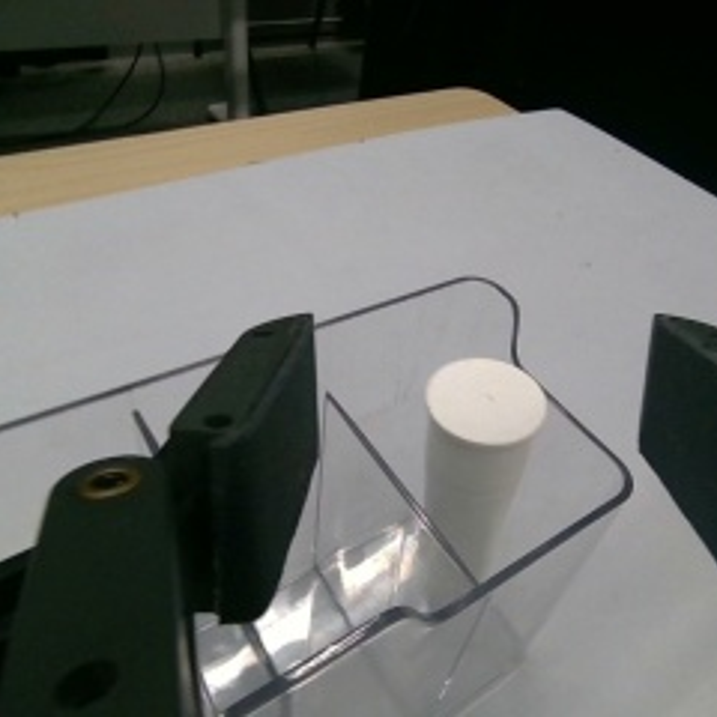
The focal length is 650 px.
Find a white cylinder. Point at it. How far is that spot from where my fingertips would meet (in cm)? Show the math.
Where the fingertips would meet: pixel (497, 370), depth ≈ 11.2 cm
White cylinder: pixel (482, 449), depth ≈ 14.3 cm
Forward = object depth - fingertip depth = 14.3 - 11.2 = 3.1 cm
Right of the fingertips ≈ 0.0 cm
Down from the fingertips ≈ 1.8 cm
Straight-line distance = √(forward² + right² + down²) = √(3.1² + 0.0² + 1.8²) = 3.6 cm
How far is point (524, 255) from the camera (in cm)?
35.8
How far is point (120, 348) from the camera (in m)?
0.258
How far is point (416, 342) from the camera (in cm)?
15.9
